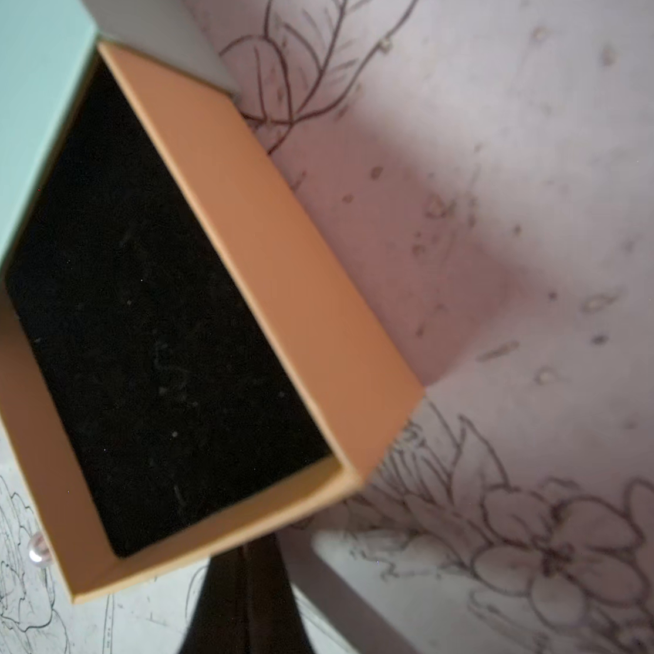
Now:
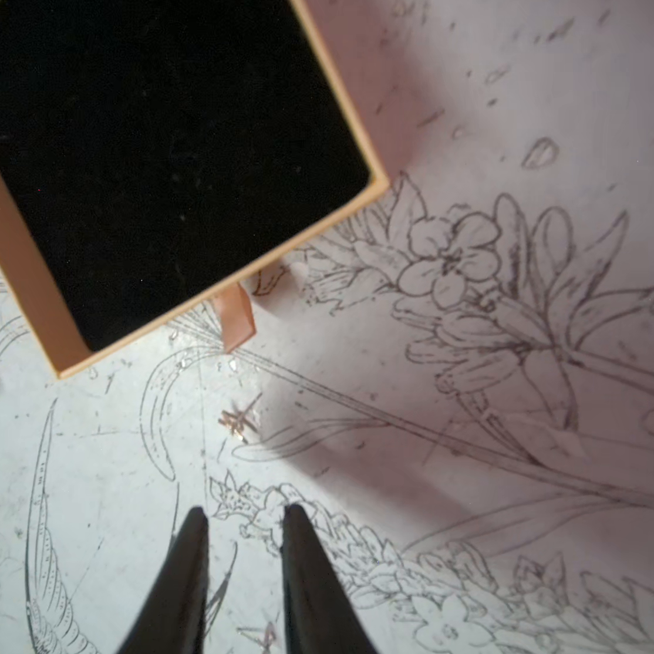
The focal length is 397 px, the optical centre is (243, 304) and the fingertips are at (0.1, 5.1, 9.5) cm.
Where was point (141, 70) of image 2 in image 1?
[126, 281]
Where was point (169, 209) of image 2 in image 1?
[163, 423]
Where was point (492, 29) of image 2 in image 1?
[585, 236]
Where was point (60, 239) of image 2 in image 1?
[85, 441]
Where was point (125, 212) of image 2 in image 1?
[129, 418]
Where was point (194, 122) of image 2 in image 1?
[174, 333]
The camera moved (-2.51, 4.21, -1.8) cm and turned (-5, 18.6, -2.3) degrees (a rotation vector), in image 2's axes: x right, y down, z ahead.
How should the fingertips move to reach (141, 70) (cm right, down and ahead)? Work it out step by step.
Same point in image 1: (126, 281)
Lens distortion: small, but non-square pixels can throw off triangulation
Depth ≈ 9.1 cm
Right of the camera ≈ -2.3 cm
Down from the camera ≈ -5.0 cm
From the fingertips = (right, down, depth) - fingertips = (-2.3, -5.0, 9.1) - (0.1, 5.1, 9.5) = (-2.4, -10.1, -0.4) cm
Between the fingers? no
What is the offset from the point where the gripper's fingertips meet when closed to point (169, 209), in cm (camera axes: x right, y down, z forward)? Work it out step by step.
Same point in image 1: (163, 423)
Lens distortion: small
With the camera's turn undone = (163, 423) rotated by (5, -18.6, 2.3) degrees = (13, 392)
Disparity in y = 392 - 209 = 183 px
Pixels from centre = 392 - 304 = 88 px
Depth = (focal length · move down - pixels from centre · move ahead) / disparity = (397 · 4.21 - 88 · (-1.8)) / 183 = (1671.37 - (-158.4)) / 183 = 1829.77 / 183 = 10.0 cm
Right of the camera ≈ -1.9 cm
Down from the camera ≈ -2.2 cm
From the fingertips = (right, down, depth) - fingertips = (-1.9, -2.2, 10.0) - (0.1, 5.1, 9.5) = (-2.0, -7.3, 0.5) cm
Between the fingers? no
